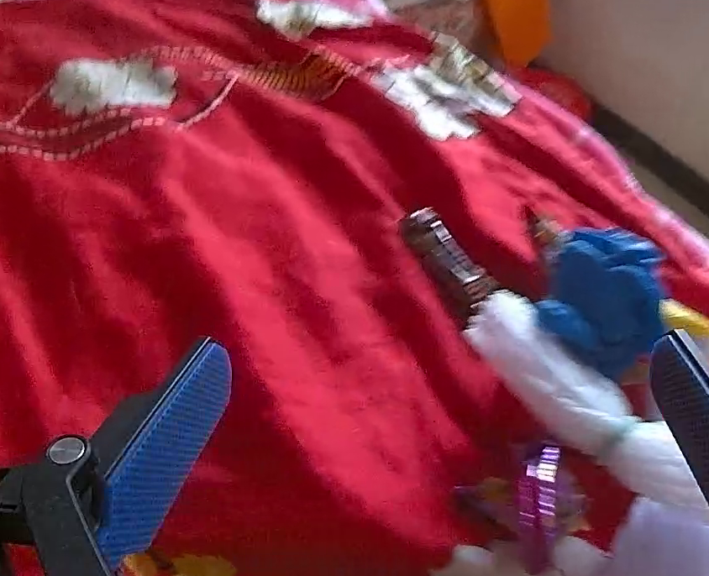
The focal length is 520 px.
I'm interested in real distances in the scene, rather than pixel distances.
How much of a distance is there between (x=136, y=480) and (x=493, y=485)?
5.94 inches

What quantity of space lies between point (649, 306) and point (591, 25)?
1.523m

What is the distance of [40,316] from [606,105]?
165.1cm

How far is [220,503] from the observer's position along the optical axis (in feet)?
0.579

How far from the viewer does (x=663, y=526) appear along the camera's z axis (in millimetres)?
155

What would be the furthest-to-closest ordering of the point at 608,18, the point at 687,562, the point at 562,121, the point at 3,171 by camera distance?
the point at 608,18, the point at 562,121, the point at 3,171, the point at 687,562

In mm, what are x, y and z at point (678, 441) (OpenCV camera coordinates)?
(62, 34, 86)

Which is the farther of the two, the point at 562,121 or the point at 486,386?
the point at 562,121

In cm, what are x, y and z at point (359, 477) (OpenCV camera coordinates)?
(0.0, 6.9, 17.9)

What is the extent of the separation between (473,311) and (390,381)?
0.199 feet

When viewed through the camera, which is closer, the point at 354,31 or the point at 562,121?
the point at 562,121

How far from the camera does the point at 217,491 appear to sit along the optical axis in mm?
179

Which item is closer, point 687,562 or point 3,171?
point 687,562

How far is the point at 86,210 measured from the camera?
24.7cm

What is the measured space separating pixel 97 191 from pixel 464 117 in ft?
0.922

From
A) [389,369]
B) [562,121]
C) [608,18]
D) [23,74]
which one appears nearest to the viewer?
[389,369]

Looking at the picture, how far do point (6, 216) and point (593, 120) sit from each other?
1.660 m

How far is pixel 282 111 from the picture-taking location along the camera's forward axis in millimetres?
340

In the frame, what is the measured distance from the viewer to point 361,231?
286mm

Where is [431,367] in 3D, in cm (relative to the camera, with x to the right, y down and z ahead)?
(3.5, 3.7, 23.7)

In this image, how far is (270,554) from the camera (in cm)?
17.1

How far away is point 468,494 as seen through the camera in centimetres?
18.9

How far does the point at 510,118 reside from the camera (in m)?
0.405
